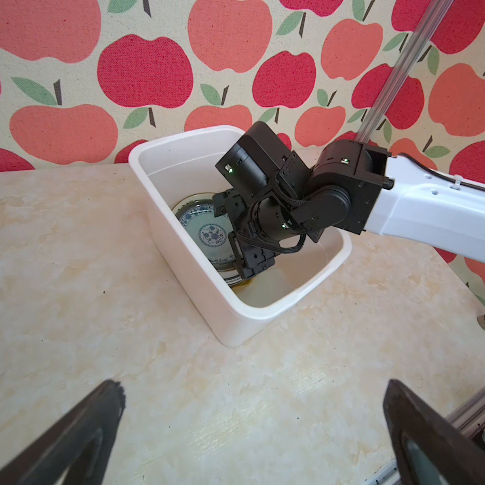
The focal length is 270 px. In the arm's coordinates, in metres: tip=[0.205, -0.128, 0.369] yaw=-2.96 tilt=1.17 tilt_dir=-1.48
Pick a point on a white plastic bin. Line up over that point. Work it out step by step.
White plastic bin: at (172, 162)
Spot straight below the gripper: (193, 457)
Offset right in the picture ≈ -0.091 m
Offset up in the picture ≈ 0.384 m
Picture right, in the arm's axes = (cos(yaw), sin(yaw)) = (cos(-2.96), sin(-2.96)) = (-0.984, -0.181)
Picture up, in the arm's axes = (-sin(yaw), cos(yaw)) = (0.181, -0.984)
Move = offset right · picture right + offset up · picture up = -0.091 · (-0.984, -0.181) + 0.384 · (0.181, -0.984) = (0.159, -0.361) m
New position = tip + move = (0.205, -0.128) + (0.159, -0.361) = (0.364, -0.489) m
Distance to move = √(0.159² + (-0.361)²) = 0.394 m
Already lined up (within 0.02 m)? 0.394 ≥ 0.02, so no
